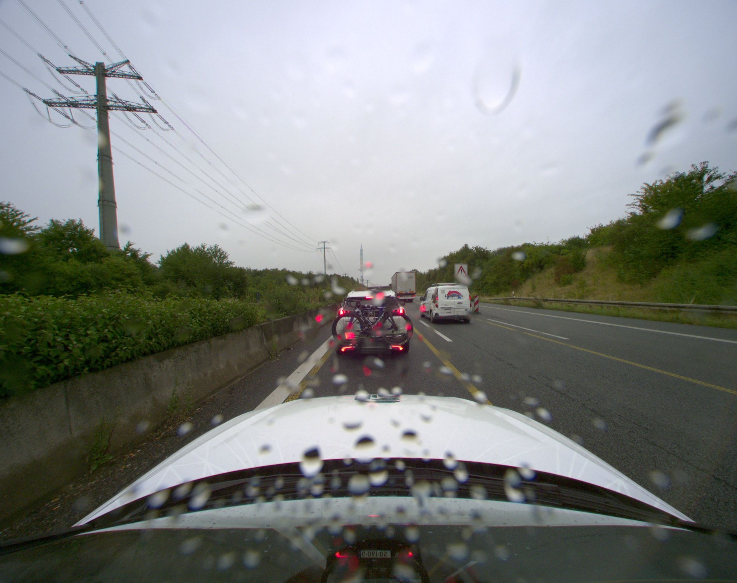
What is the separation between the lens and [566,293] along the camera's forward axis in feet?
82.2

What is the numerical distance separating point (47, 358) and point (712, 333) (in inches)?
582

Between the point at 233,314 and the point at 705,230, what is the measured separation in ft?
91.8

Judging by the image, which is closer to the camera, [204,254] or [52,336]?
[52,336]

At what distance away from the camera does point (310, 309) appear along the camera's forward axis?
36.3 ft

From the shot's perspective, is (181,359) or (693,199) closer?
(181,359)

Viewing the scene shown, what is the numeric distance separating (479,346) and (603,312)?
12683 millimetres

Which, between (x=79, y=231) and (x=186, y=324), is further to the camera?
(x=79, y=231)

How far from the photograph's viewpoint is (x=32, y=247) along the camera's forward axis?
1895 cm

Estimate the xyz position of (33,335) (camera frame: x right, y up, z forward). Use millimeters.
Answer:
(-2672, -352, 2169)

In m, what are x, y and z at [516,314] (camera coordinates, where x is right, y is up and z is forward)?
(8.60, -1.45, 16.65)

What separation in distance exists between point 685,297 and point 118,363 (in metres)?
19.9

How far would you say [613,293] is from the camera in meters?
20.1

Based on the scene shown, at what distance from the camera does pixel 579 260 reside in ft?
92.9

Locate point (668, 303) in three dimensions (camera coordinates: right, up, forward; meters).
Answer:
(14.98, -0.67, 14.00)

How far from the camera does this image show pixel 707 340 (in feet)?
24.9

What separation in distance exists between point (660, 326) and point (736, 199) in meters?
15.3

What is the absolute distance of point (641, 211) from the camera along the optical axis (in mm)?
25403

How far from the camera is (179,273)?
39.1 metres

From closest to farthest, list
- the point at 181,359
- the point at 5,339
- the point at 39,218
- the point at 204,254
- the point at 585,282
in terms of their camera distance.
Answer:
the point at 5,339 → the point at 181,359 → the point at 585,282 → the point at 39,218 → the point at 204,254

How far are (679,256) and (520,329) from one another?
698 inches

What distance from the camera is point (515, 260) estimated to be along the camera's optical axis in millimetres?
38737

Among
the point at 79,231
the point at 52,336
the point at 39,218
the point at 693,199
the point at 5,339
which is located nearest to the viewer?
the point at 5,339
